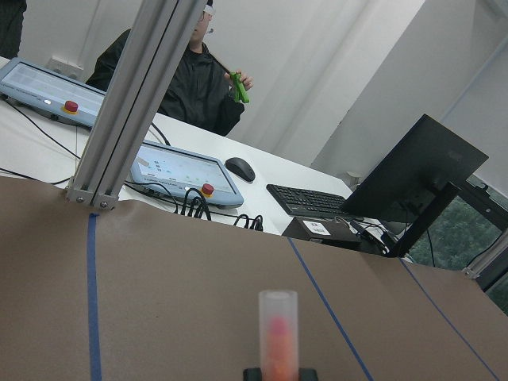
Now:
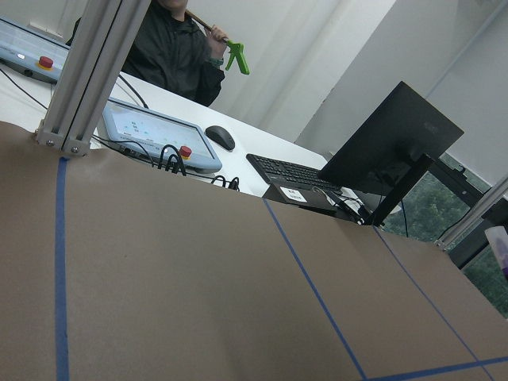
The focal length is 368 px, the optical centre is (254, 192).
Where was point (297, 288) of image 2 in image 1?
[328, 337]
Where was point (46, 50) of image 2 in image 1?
[70, 92]
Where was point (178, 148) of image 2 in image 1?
[201, 187]
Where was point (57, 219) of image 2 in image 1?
[89, 282]
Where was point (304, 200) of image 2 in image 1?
[327, 233]
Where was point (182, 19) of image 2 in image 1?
[199, 51]
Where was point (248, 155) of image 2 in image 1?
[268, 186]
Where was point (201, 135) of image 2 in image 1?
[222, 169]
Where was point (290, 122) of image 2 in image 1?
[306, 144]
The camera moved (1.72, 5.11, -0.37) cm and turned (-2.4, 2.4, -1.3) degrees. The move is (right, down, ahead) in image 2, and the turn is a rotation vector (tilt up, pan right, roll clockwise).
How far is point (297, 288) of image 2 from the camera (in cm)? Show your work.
In image 1: (328, 337)
Lens distortion: small
With the camera's turn undone = (328, 337) rotated by (2.4, -2.4, 1.3) degrees = (308, 320)
Shift in y = 320 − 288 = 32 px
Pixels from centre = 320 − 192 = 128 px
Depth = (focal length × move down − pixels from centre × move ahead) ÷ shift = (368 × 5.11 − 128 × (-0.37)) ÷ 32 = (1880.48 − (-47.36)) ÷ 32 = 1927.84 ÷ 32 = 60.2 cm
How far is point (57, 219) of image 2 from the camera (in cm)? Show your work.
In image 1: (89, 282)
Lens distortion: small
With the camera's turn undone = (89, 282) rotated by (2.4, -2.4, 1.3) degrees = (70, 263)
Shift in y = 263 − 219 = 44 px
Pixels from centre = 263 − 192 = 71 px
Depth = (focal length × move down − pixels from centre × move ahead) ÷ shift = (368 × 5.11 − 71 × (-0.37)) ÷ 44 = (1880.48 − (-26.27)) ÷ 44 = 1906.75 ÷ 44 = 43.3 cm
